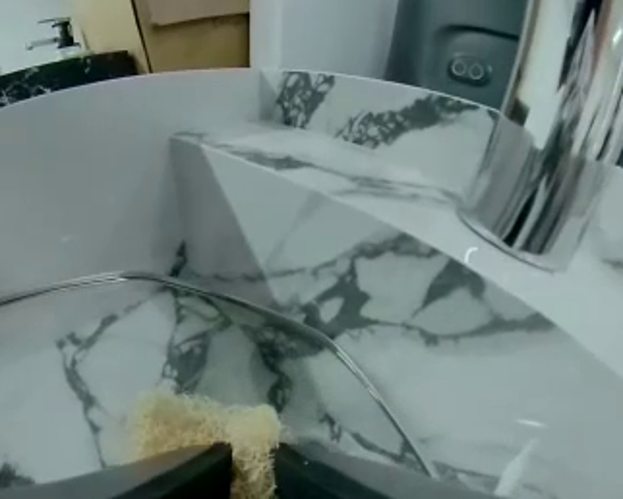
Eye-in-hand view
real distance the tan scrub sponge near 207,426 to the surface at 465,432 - 10.2 cm
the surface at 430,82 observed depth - 43.3 cm
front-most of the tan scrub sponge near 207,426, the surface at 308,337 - the tan scrub sponge near 207,426
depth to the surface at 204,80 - 18.4 cm
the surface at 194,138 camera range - 17.4 cm
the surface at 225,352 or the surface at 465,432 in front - the surface at 465,432
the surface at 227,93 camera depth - 20.2 cm
